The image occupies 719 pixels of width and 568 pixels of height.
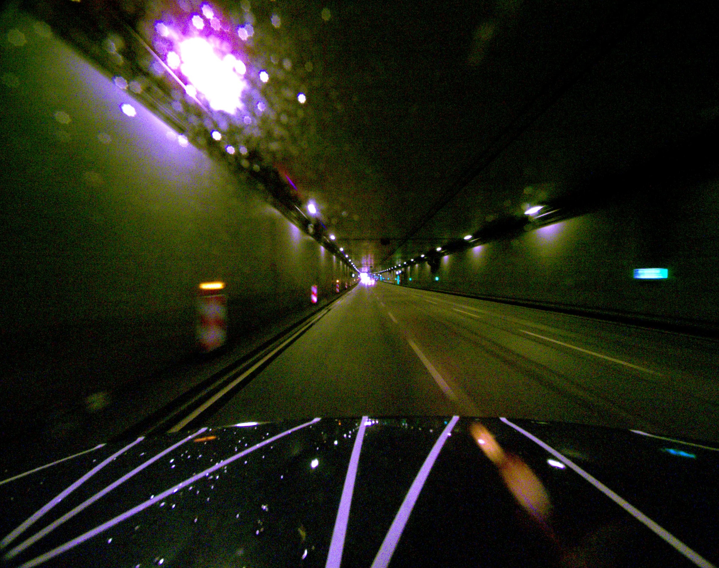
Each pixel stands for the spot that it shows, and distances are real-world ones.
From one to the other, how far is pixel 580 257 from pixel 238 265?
13.2 m

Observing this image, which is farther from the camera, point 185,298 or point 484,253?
point 484,253

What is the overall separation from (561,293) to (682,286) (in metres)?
4.81

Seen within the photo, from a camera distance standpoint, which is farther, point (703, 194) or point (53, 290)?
point (703, 194)

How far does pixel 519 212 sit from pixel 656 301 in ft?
22.0

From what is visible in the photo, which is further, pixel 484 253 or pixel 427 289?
pixel 427 289

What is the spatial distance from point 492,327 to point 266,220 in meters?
8.60

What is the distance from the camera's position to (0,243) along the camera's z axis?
2569 mm

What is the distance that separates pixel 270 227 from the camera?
9.51 meters

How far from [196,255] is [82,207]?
7.05 ft

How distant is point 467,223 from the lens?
1585 centimetres

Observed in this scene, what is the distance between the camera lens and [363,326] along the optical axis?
32.2 ft

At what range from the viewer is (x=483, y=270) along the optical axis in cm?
2056

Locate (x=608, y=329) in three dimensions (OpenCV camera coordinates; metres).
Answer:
(7.80, 1.43, 8.20)

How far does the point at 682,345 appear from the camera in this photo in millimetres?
6233

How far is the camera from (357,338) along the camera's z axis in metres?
7.81

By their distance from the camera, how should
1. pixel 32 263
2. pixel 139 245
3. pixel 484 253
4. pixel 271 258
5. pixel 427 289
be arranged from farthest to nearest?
pixel 427 289
pixel 484 253
pixel 271 258
pixel 139 245
pixel 32 263

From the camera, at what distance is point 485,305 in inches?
642

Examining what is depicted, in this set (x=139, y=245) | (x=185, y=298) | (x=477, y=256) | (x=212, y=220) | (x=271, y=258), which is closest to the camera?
(x=139, y=245)

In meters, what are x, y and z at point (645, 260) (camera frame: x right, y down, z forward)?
(9.35, -0.76, 8.50)

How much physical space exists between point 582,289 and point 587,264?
105 centimetres

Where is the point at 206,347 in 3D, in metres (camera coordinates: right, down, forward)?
(-2.92, 1.22, 5.24)

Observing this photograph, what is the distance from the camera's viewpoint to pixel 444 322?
406 inches
